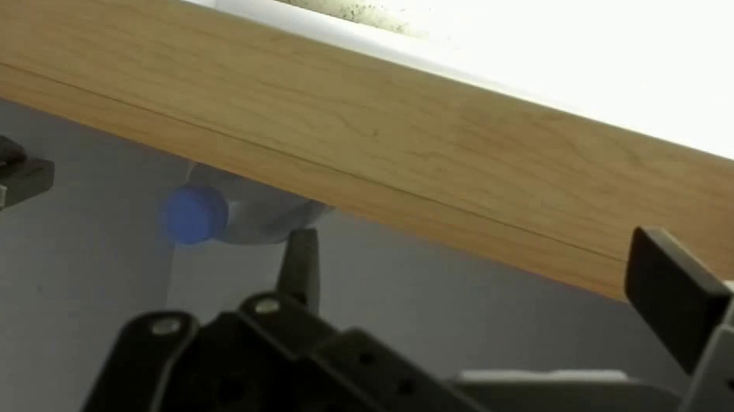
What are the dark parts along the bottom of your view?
Parts of your gripper

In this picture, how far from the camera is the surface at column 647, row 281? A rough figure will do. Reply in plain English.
150 millimeters, roughly.

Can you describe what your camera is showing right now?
A clear bottle sits in a grey space partly hidden by a light wooden edge, with a bright white area above and dark gripper parts in front.

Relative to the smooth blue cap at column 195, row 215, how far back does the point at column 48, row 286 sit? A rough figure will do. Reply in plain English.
Around 128 millimeters, I think.

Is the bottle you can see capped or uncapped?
Capped

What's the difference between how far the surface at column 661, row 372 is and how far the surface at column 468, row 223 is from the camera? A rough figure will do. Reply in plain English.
Roughly 287 millimeters farther from the camera.

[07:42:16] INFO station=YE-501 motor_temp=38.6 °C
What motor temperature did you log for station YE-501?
The logged motor temperature was 38.6 °C.

